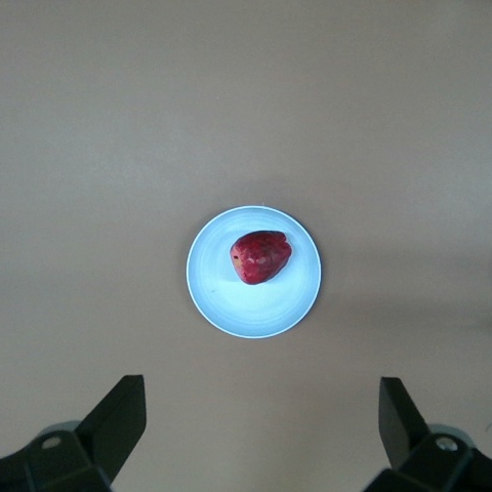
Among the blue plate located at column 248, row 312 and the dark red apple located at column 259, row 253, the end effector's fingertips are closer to the dark red apple.
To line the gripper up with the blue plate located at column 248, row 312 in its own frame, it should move 0.050 m left and 0.071 m down.
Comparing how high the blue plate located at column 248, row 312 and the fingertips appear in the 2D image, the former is higher.
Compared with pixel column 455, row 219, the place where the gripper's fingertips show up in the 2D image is lower.
